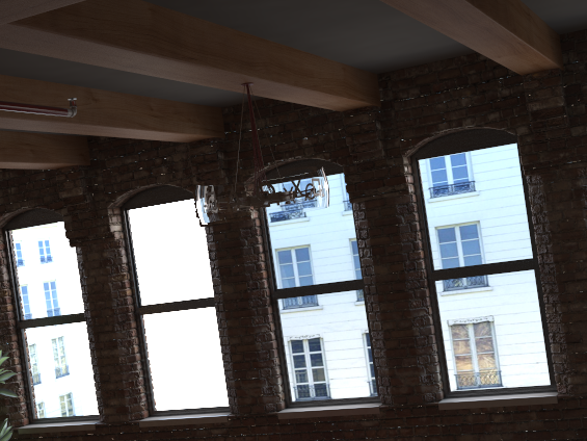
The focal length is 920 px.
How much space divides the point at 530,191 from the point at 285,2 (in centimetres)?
301

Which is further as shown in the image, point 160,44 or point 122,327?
point 122,327

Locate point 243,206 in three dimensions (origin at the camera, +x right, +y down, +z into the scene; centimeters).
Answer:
(-28, -8, 524)

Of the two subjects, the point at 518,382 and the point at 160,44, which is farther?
the point at 518,382

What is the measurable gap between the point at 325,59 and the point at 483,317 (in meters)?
2.47

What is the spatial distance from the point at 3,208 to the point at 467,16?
19.7ft

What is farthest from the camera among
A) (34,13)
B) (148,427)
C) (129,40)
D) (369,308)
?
(148,427)

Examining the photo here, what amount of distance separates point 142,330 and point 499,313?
11.3ft

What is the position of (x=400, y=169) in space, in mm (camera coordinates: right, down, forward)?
(864, -415, 7407)

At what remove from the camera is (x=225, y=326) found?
821cm

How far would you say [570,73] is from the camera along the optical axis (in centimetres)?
682

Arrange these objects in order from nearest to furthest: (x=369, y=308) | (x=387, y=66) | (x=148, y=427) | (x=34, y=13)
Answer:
(x=34, y=13) < (x=387, y=66) < (x=369, y=308) < (x=148, y=427)

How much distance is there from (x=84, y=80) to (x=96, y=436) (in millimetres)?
4047

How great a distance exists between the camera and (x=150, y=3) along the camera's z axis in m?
4.58

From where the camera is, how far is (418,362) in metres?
7.46

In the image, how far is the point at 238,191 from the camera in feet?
17.2

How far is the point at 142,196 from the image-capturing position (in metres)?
8.73

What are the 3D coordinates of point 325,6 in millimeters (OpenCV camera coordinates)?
(179, -1179, 5105)

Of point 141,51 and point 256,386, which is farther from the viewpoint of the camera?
point 256,386

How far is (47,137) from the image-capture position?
823cm

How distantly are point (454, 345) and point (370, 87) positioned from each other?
7.22 ft

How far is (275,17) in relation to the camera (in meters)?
5.19

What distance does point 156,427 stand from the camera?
28.1 ft
